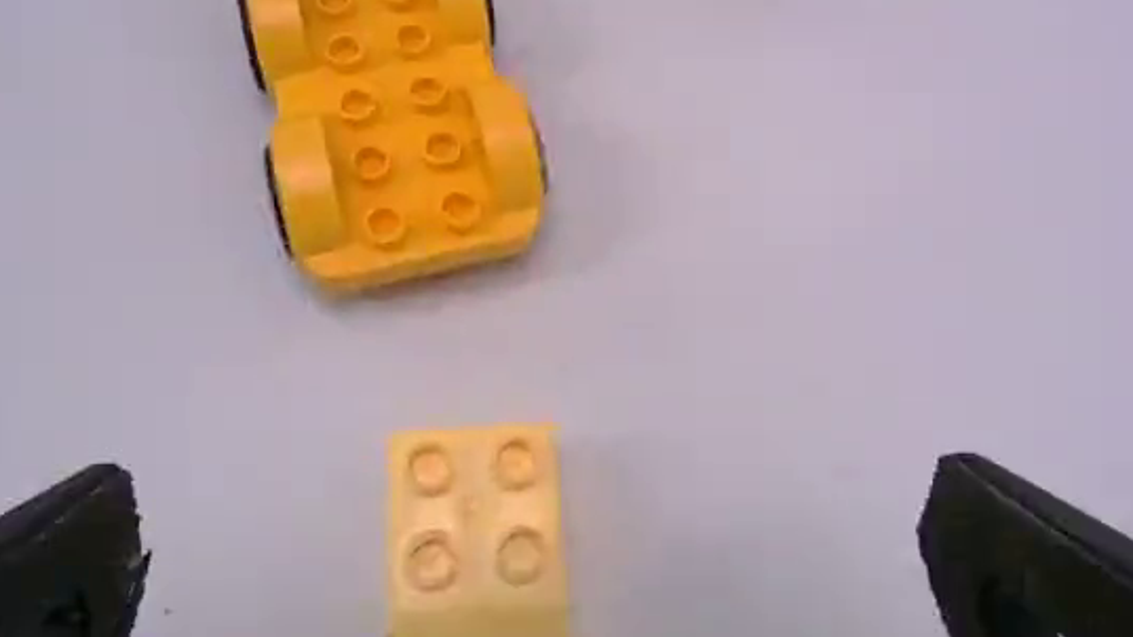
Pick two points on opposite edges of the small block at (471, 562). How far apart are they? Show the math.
True size ≈ 3.1 cm
Opposite edges: (389, 562), (564, 562)
Size in pixels = 564 − 389 = 175 px
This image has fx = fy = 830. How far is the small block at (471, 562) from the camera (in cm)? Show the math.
Depth = focal length × true size ÷ size in pixels = 830 × 3.1 ÷ 175 = 14.7 cm
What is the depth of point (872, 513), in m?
0.17
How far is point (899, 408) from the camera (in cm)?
18.6
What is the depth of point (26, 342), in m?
0.18
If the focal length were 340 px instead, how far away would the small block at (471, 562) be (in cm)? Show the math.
Depth = focal length × true size ÷ size in pixels = 340 × 3.1 ÷ 175 = 6.0 cm
